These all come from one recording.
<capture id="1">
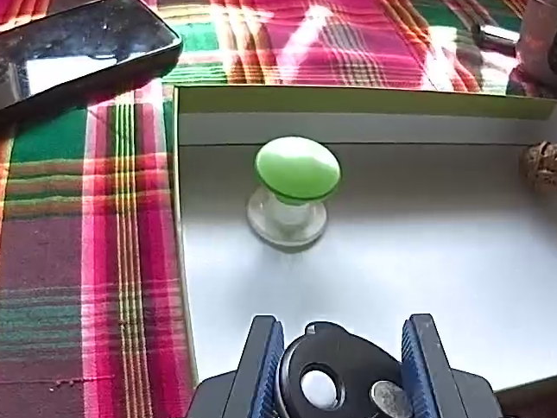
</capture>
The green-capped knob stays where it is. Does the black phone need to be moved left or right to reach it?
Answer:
Right.
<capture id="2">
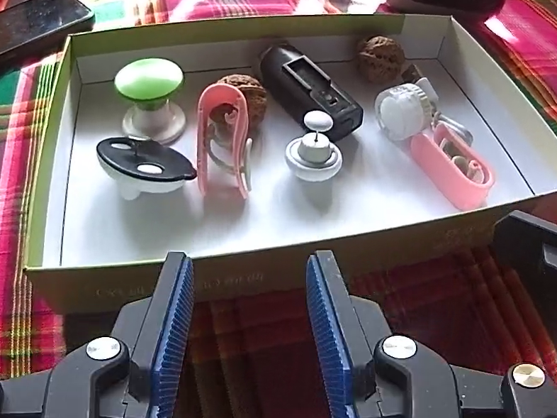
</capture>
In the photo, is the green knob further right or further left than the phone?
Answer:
Right.
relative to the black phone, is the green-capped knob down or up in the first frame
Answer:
Down.
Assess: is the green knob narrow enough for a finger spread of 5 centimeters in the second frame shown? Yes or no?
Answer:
Yes.
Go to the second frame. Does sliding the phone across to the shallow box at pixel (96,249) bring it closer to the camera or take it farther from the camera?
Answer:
Closer.
